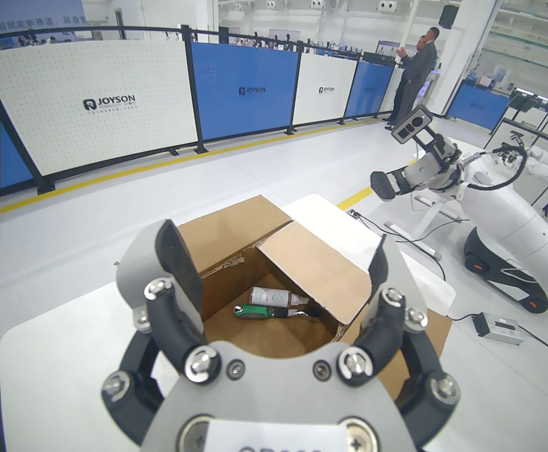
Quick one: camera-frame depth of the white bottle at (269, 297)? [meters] 0.47m
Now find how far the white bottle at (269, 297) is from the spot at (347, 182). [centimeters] 212cm
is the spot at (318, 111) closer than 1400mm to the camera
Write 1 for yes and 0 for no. 0
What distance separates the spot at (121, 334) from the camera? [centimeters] 41cm
